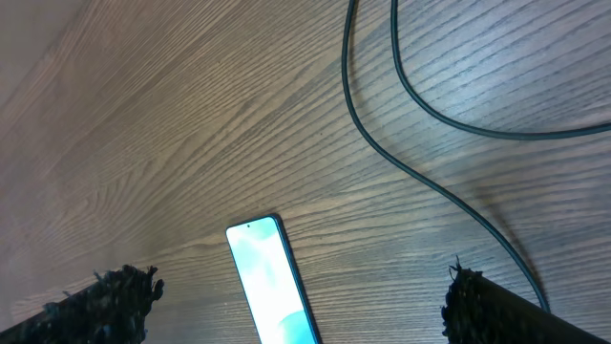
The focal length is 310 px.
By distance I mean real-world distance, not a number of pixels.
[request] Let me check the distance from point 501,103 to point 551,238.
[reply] About 100 millimetres
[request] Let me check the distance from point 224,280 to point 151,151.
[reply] About 194 millimetres
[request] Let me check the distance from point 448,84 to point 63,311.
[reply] About 252 millimetres
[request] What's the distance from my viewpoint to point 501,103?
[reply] About 219 millimetres
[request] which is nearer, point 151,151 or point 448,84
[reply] Point 448,84
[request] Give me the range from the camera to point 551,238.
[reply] About 214 millimetres
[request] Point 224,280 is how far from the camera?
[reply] About 371 millimetres
